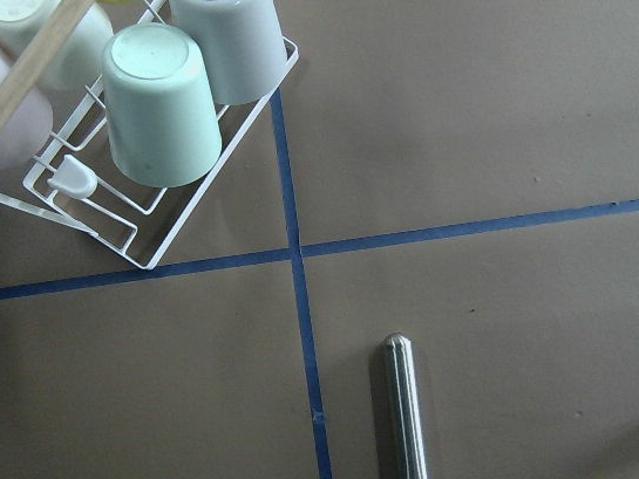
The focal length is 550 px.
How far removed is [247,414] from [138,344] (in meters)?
0.106

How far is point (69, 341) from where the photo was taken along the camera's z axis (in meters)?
0.447

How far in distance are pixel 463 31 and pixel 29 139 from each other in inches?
14.03

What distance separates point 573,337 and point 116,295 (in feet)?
1.229

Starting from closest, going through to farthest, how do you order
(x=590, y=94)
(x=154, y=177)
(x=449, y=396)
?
(x=154, y=177) < (x=449, y=396) < (x=590, y=94)

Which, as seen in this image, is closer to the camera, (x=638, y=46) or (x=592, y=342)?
(x=592, y=342)

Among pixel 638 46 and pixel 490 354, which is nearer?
pixel 490 354

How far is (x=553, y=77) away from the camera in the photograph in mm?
467

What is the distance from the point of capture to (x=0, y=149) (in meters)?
0.367

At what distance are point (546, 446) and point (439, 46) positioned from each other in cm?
34.1

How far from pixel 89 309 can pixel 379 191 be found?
261mm

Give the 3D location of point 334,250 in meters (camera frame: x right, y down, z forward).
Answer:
(0.013, 0.009, 0.453)

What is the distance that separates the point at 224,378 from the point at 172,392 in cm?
4.4

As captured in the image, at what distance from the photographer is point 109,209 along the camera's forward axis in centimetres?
46.1

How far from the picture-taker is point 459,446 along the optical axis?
1.406 ft

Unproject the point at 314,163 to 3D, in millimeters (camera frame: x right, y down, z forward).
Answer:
(-4, -64, 463)

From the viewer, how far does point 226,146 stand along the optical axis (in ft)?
1.516

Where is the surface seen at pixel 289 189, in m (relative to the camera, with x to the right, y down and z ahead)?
(-0.026, -0.042, 0.461)

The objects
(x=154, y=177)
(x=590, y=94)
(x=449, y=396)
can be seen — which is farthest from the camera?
(x=590, y=94)

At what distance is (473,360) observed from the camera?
438 mm

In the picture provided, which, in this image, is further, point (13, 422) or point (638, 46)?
point (638, 46)

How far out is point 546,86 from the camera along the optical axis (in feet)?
1.531

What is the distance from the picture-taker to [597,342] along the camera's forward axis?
43.7 centimetres
